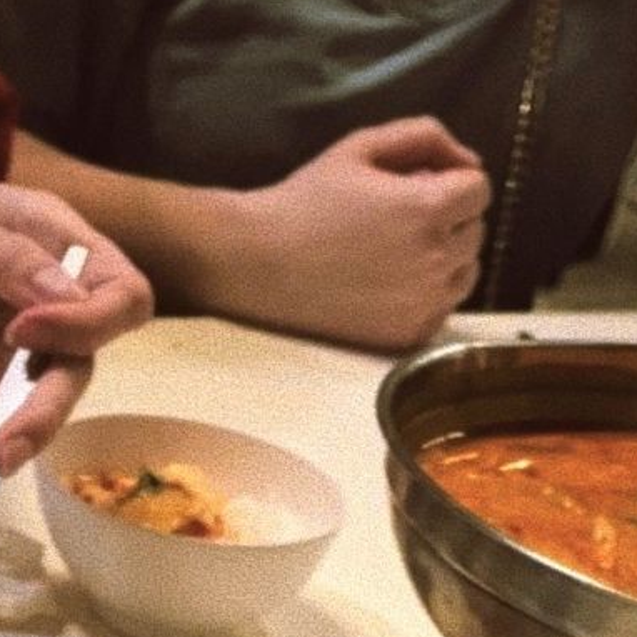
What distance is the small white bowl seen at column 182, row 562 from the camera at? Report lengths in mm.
933 millimetres
